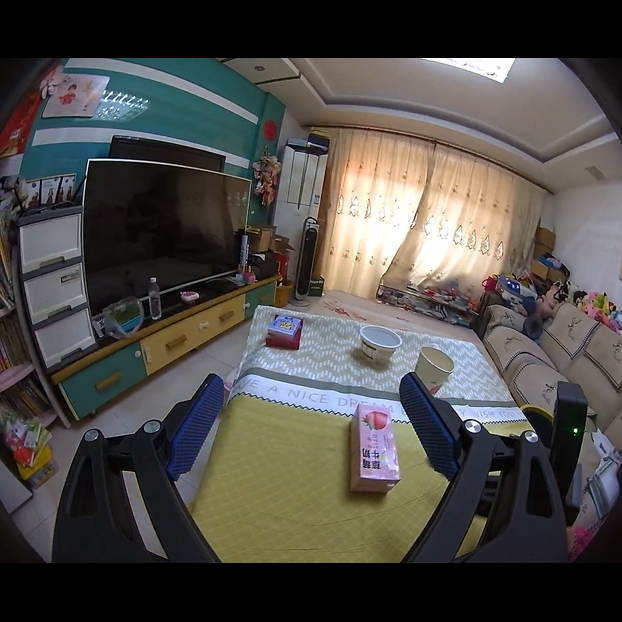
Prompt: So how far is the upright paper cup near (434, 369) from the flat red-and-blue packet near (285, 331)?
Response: 297 millimeters.

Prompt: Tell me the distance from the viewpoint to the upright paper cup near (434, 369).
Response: 349 millimeters.

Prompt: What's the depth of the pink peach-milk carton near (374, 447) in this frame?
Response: 245 millimeters.

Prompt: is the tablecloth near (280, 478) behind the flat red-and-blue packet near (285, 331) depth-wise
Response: No.

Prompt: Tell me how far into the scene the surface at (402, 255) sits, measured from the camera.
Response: 2785 millimeters.

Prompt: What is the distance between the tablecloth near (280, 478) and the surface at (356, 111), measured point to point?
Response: 3066 millimeters.

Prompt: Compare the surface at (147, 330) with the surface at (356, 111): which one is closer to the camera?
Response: The surface at (147, 330).

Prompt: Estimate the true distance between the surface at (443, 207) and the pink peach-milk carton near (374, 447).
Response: 3021 millimeters.

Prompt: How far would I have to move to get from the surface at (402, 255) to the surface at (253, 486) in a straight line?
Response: 3004 millimeters.

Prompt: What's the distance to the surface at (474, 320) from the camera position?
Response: 2329 millimeters.

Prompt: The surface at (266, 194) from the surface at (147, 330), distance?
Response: 1853 millimeters.

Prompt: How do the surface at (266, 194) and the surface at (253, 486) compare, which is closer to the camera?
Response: The surface at (253, 486).

